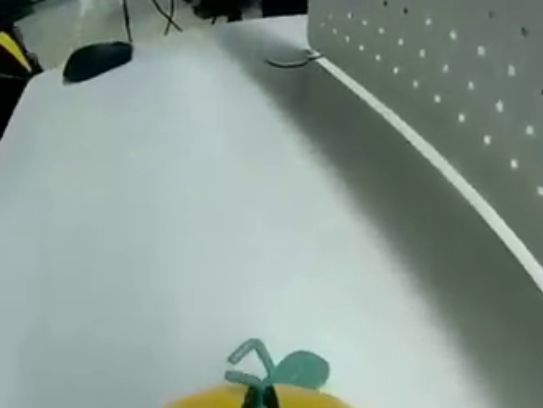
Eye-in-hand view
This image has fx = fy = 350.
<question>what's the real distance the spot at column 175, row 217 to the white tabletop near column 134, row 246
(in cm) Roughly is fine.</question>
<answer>3 cm</answer>
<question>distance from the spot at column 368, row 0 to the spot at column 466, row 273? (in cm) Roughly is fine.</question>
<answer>23 cm</answer>
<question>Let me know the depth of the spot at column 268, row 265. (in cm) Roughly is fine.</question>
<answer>19 cm</answer>
